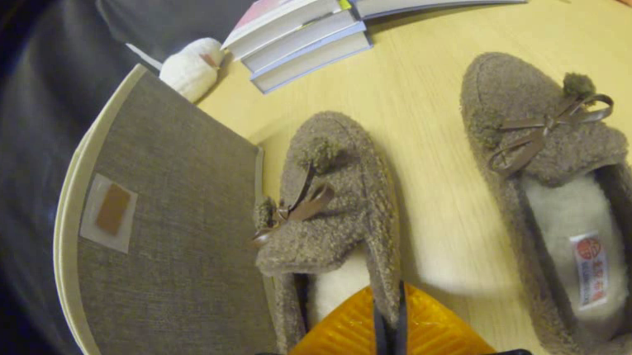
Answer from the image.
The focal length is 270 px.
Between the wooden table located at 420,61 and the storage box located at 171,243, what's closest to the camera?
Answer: the storage box
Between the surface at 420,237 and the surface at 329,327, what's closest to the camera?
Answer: the surface at 329,327
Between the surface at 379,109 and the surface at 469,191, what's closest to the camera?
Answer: the surface at 469,191
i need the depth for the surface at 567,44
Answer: 17.6 centimeters
